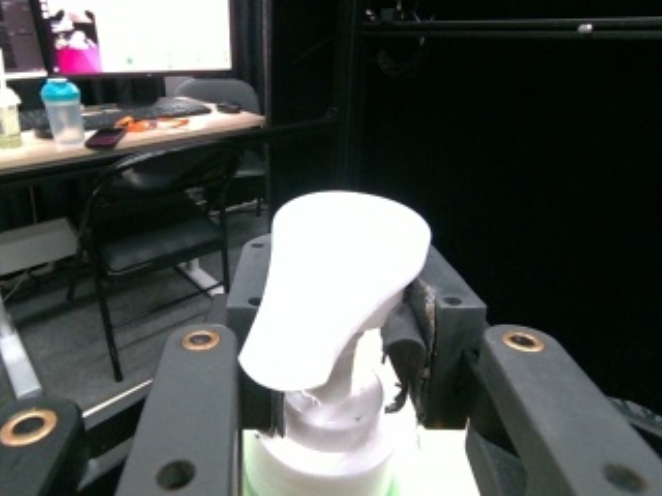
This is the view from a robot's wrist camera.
**Question:** What distance separates point (178, 32) from the camera?
**Answer:** 1.52 meters or so.

**Question:** What distance separates the chair at pixel (158, 226) from the camera?
**Answer:** 1.39 meters or so.

**Question:** What distance separates point (464, 265) from the camera?
**Answer:** 1.43 meters or so.

**Question:** What distance separates point (603, 151) from the camera?
**Answer:** 1.07 meters or so.

**Question:** What distance separates point (135, 110) from the camera?
**Answer:** 1.45 meters or so.

**Question:** What distance separates point (259, 193) from the camera?
**Answer:** 2.59 meters or so.

**Question:** Need the closer of point (44, 344) and point (433, 56) to the camera.
**Answer:** Point (433, 56), it seems.

